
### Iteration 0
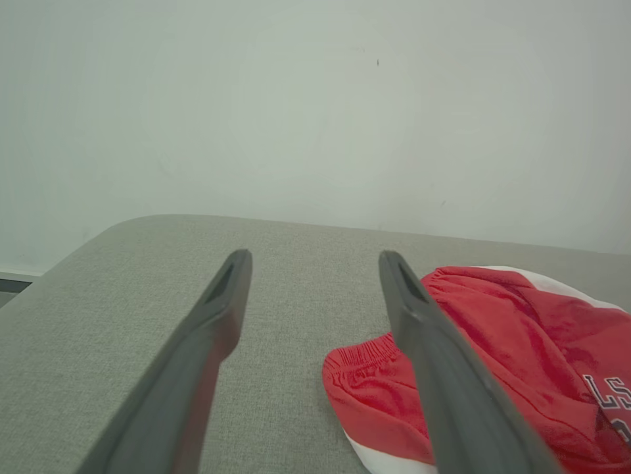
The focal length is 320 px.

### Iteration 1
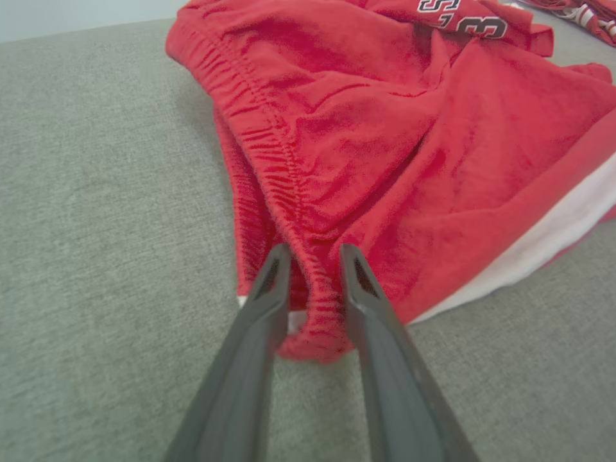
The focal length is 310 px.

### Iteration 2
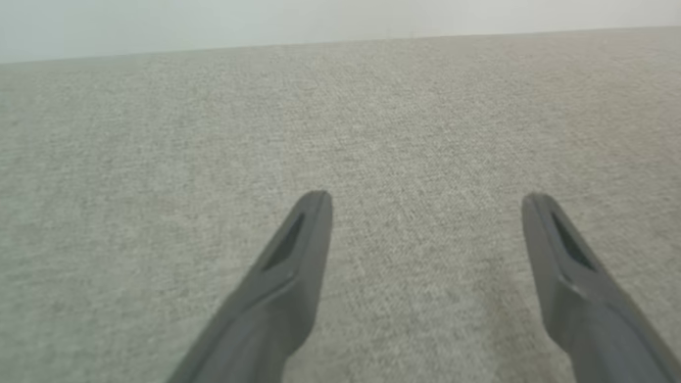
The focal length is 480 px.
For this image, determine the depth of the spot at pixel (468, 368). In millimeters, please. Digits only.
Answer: 95
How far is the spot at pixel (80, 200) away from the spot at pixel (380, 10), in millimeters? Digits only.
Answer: 386
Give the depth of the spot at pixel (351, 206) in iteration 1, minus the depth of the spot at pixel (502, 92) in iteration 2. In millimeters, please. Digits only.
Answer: -73
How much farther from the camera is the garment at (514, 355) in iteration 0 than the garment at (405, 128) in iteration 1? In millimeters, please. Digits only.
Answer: 94
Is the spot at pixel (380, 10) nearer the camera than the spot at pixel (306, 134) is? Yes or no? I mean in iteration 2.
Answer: No.
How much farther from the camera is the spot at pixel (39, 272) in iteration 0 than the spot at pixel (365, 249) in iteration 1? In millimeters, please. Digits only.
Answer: 629
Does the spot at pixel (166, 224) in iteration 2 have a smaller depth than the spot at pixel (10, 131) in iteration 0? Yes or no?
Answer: Yes.
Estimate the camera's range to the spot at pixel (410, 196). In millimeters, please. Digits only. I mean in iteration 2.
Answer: 140
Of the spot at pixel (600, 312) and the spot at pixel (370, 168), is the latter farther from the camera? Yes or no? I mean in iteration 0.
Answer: Yes.
